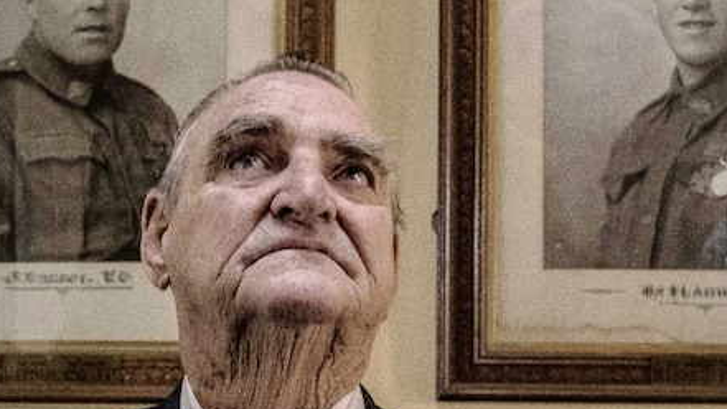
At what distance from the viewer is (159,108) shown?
6.34 feet

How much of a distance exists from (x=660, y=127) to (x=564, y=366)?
1.13ft

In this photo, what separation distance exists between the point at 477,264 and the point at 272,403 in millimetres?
491

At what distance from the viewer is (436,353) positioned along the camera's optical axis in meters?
1.89

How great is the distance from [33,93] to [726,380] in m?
1.01

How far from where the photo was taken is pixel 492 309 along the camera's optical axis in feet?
6.15

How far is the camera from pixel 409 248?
6.29 feet

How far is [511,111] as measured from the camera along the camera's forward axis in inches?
74.9

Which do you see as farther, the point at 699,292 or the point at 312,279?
the point at 699,292

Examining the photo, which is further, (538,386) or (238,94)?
(538,386)

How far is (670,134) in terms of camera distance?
1.88 m

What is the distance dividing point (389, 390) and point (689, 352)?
401mm

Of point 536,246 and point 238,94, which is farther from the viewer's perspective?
point 536,246

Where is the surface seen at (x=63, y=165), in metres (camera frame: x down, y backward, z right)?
(-0.05, -1.93, -0.41)

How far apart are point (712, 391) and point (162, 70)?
858mm

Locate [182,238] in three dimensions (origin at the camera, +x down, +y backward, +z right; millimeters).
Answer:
(36, -1484, -192)

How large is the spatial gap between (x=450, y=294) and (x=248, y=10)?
0.48 m

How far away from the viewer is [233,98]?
5.09ft

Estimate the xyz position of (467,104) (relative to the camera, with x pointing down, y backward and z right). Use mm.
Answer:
(-134, -1896, 140)

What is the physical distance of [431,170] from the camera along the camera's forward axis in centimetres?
192

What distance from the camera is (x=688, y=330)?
1.86m
